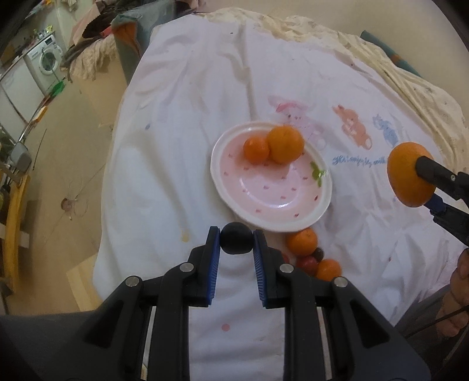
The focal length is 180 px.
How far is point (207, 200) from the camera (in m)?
0.240
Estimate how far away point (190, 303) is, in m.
0.064
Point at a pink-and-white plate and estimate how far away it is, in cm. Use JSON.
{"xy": [275, 197], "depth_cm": 27.2}
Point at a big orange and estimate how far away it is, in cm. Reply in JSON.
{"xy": [302, 243], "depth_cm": 21.8}
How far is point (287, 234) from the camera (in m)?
0.242
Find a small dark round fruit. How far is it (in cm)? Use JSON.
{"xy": [236, 238], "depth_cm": 11.1}
